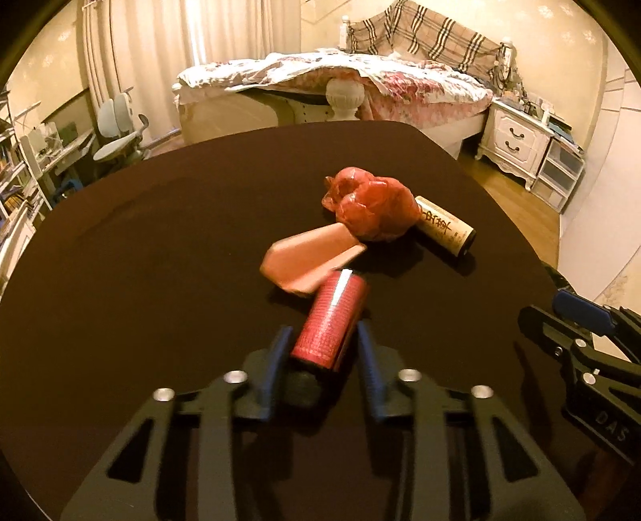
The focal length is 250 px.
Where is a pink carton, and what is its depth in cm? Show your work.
Location: (311, 257)
Edge pixels: (274, 284), (344, 226)
Apparent size = sqrt((344 - 274)^2 + (284 - 226)^2) = 91 px
True size ≈ 5.5 cm
Depth = focal length * true size / apparent size = 250 * 5.5 / 91 = 15.1 cm
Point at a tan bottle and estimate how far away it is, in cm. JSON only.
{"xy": [445, 231], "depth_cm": 14.8}
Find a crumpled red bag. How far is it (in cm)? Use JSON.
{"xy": [373, 211], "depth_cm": 14.0}
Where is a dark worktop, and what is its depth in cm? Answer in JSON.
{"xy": [160, 261], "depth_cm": 16.1}
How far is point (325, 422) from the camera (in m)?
0.098
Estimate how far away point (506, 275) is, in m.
0.145
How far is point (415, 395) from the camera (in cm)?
6.4
